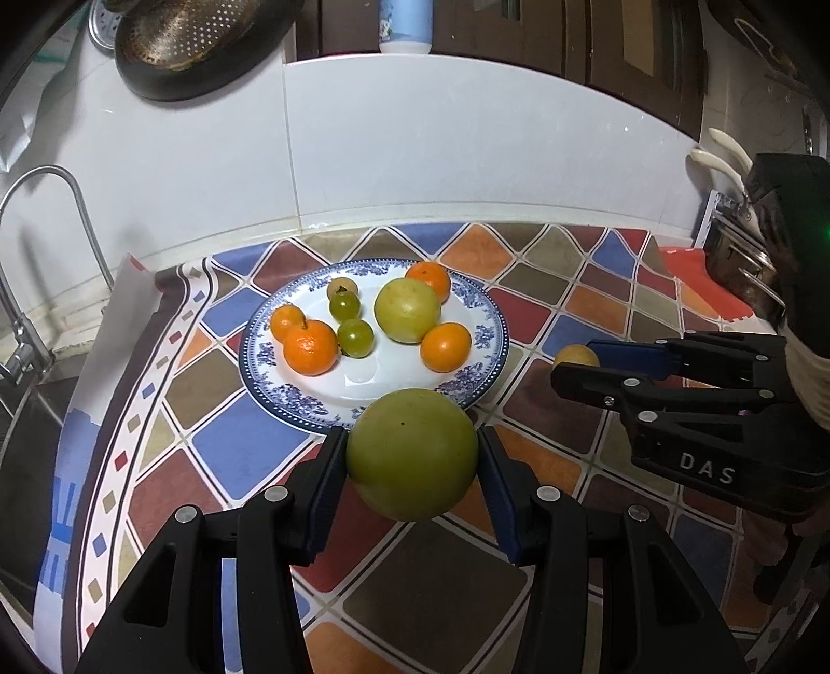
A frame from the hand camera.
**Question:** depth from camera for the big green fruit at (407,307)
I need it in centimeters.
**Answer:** 23

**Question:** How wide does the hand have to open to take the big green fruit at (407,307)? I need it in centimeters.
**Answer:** 5

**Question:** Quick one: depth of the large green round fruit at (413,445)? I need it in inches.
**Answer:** 4

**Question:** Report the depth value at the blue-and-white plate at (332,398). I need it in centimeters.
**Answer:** 21

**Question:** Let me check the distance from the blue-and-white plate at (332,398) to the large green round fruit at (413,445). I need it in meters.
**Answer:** 0.12

